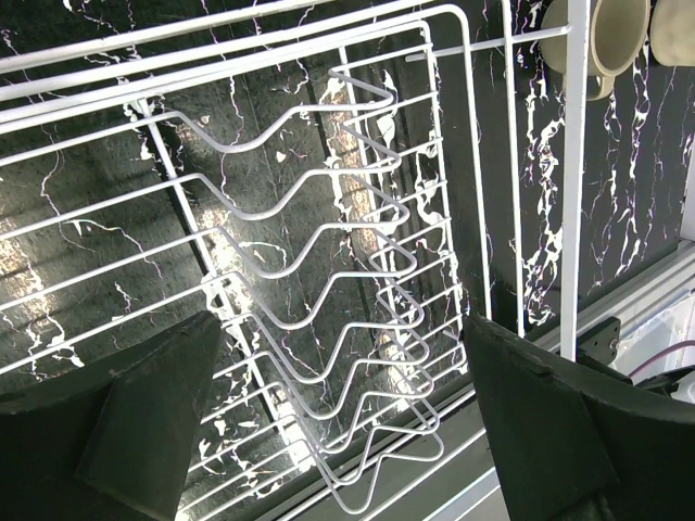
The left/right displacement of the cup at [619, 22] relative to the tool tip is 20.7 centimeters right.
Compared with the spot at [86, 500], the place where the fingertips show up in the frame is higher.
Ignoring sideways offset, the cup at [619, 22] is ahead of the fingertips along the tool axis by 26.8 centimeters.
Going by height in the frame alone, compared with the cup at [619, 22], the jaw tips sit lower.
